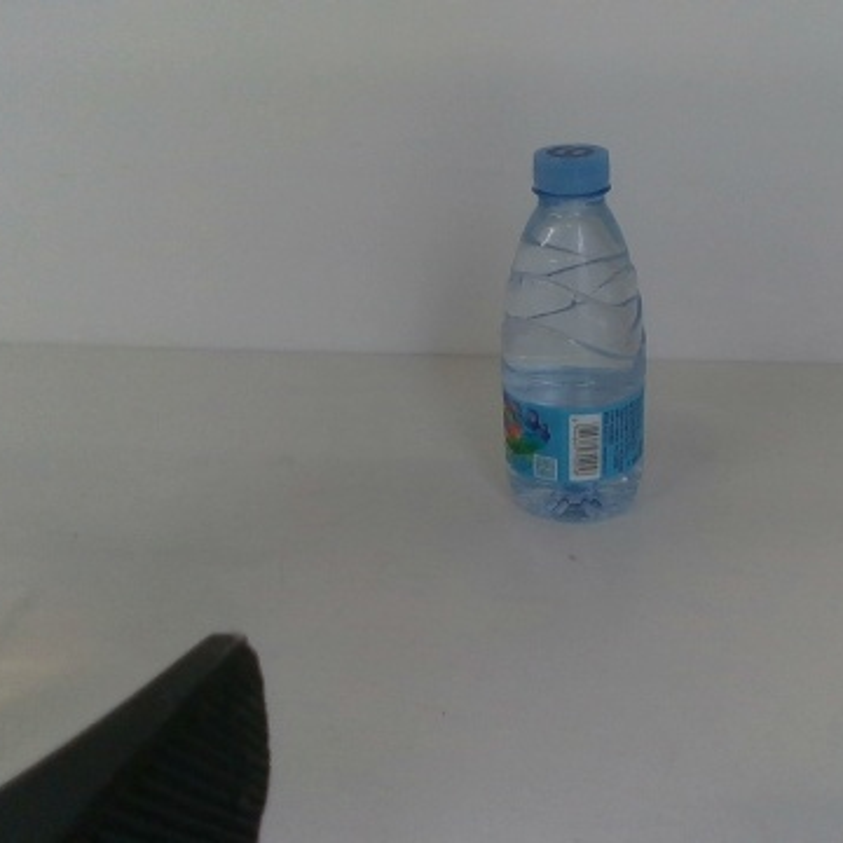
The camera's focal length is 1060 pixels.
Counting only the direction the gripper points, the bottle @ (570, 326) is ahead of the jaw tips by 33.8cm.
